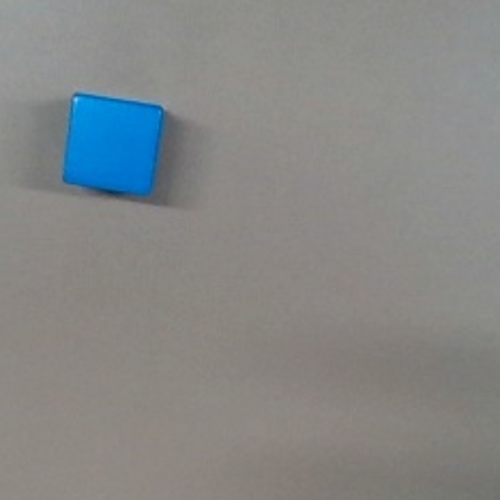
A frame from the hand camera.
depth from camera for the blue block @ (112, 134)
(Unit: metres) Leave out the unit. 0.454
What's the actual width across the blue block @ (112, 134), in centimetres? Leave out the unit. 4.9
